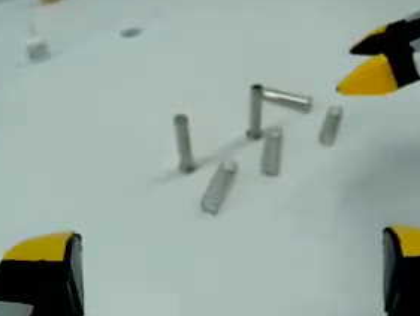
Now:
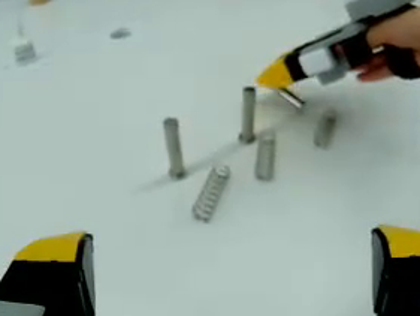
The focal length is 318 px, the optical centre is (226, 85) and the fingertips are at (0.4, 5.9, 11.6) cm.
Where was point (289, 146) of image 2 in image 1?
[295, 142]
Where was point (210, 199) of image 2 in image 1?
[218, 193]
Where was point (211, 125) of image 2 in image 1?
[219, 121]
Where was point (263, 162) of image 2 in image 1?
[270, 158]
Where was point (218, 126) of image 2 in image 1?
[226, 122]
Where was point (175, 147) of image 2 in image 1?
[185, 142]
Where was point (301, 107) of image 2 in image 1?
[307, 104]
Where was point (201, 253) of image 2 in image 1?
[207, 246]
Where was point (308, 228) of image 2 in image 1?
[314, 222]
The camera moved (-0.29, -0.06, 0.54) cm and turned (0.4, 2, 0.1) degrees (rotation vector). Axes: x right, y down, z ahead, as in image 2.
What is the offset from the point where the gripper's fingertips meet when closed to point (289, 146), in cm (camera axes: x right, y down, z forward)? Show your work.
Match in image 1: (295, 142)
Lens distortion: small
Corrected for the turn = (295, 142) rotated by (-0.4, -2, -0.1) degrees = (284, 144)
Disparity in x = 284 - 289 = -5 px, too small to triangulate
Depth by eye: about 30.1 cm
Right of the camera = (x - centre x) * depth / focal length = (289 - 226) * 30.1 / 318 = 6.0 cm
Down from the camera = (y - centre y) * depth / focal length = (146 - 85) * 30.1 / 318 = 5.8 cm
Offset = (right, down, depth) - fingertips = (6.0, 5.8, 30.1) - (0.4, 5.9, 11.6) = (5.6, -0.1, 18.5) cm
Between the fingers? no
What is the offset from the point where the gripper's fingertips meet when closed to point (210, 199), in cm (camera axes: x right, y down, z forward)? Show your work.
Match in image 1: (218, 193)
Lens distortion: small
Corrected for the turn = (218, 193) rotated by (-0.4, -2, -0.1) degrees = (207, 196)
Disparity in x = 207 - 210 = -3 px, too small to triangulate
Depth by eye: about 24.1 cm
Right of the camera: about -1.3 cm
Down from the camera: about 9.1 cm
Offset = (right, down, depth) - fingertips = (-1.3, 9.1, 24.1) - (0.4, 5.9, 11.6) = (-1.7, 3.2, 12.5) cm
Between the fingers? no
